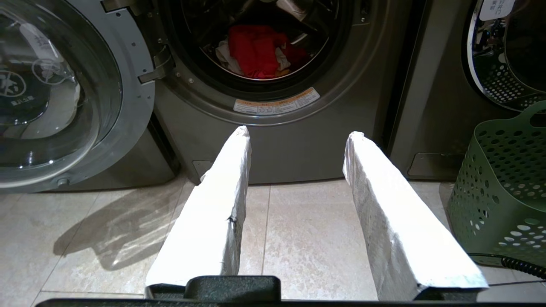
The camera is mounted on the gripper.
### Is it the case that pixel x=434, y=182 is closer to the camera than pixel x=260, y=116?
no

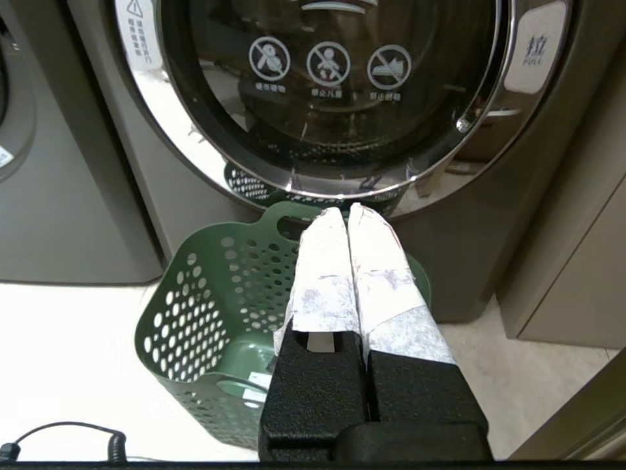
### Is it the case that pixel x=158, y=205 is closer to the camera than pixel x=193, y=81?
no

